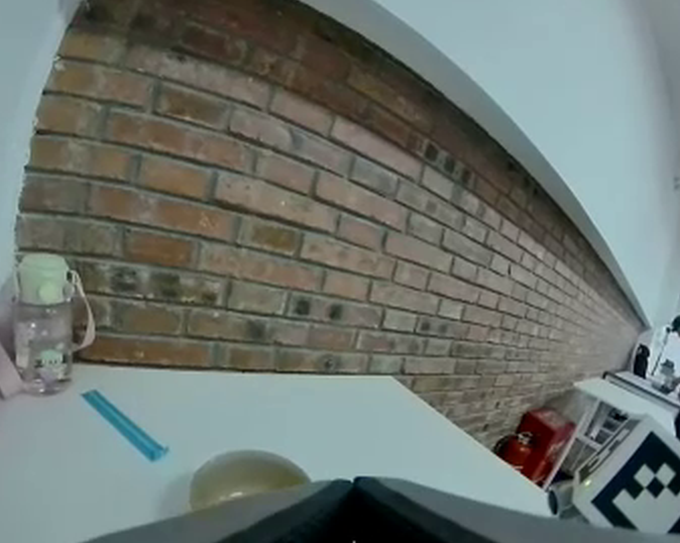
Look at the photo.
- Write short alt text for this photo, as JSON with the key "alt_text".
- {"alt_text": "A robot gripper's view of a white table with a bottle, a blue strip and a bowl on it."}
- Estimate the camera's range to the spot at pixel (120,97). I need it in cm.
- 40.3 centimeters
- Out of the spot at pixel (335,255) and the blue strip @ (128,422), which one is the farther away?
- The spot at pixel (335,255)
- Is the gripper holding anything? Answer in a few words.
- Nothing that can be seen
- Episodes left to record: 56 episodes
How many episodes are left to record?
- There are 56 episodes left to record.
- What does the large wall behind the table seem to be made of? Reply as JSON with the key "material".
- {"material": "brick"}
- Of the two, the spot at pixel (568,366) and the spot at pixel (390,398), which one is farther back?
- The spot at pixel (568,366)
